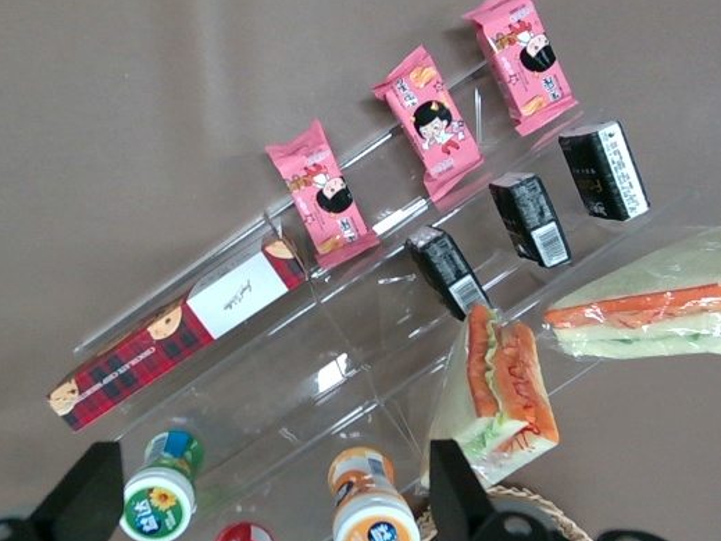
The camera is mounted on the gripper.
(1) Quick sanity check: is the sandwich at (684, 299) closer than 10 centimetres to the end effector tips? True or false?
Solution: false
